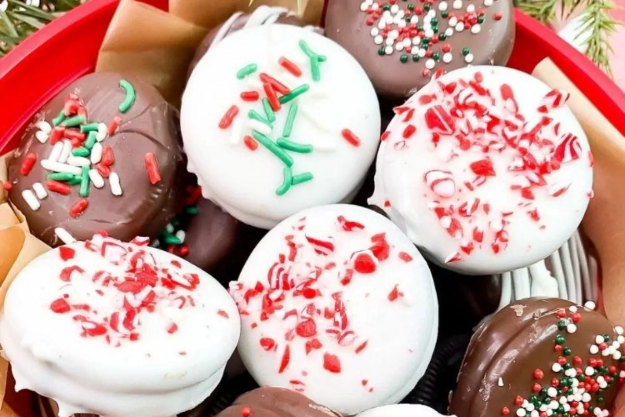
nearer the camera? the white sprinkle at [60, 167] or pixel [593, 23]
white sprinkle at [60, 167]
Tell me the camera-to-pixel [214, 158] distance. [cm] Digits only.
25.0
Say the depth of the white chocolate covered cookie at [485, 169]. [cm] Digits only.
24.8
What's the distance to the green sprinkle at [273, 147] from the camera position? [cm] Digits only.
25.0
